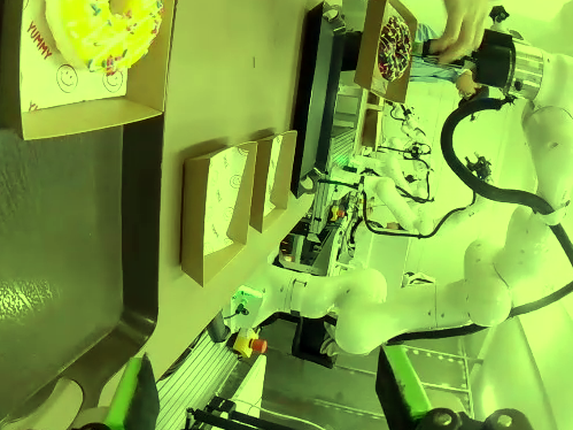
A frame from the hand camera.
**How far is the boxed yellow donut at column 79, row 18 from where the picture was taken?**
roughly 0.181 m

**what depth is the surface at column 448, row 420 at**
roughly 0.088 m

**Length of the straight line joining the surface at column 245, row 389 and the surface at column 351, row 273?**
roughly 0.492 m

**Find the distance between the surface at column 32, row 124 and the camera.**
roughly 0.183 m

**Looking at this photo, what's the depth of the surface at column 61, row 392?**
roughly 0.262 m

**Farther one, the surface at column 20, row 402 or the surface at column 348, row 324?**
the surface at column 348, row 324

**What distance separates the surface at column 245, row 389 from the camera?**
roughly 1.198 m

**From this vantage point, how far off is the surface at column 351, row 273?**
roughly 1.113 m

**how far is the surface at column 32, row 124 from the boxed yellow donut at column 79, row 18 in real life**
roughly 0.060 m

